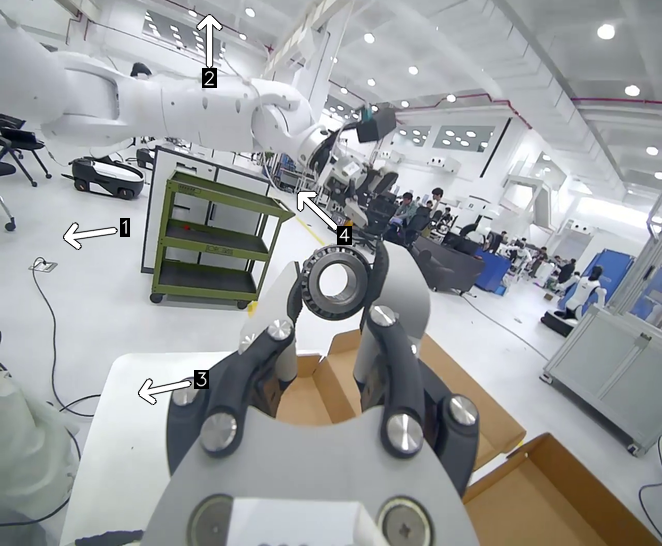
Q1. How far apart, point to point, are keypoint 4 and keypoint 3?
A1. ~4.94 m

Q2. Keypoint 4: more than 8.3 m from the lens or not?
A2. No

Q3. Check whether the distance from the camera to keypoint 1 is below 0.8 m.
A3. No

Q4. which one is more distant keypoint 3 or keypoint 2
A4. Keypoint 2

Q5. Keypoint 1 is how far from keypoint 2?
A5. ~6.16 m

